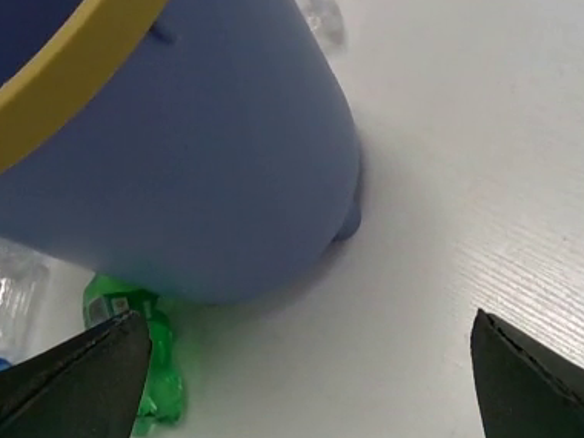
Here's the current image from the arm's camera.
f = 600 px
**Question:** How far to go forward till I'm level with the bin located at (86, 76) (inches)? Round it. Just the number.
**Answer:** 4

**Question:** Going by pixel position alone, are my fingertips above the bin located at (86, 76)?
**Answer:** no

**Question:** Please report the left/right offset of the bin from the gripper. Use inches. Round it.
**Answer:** left 3

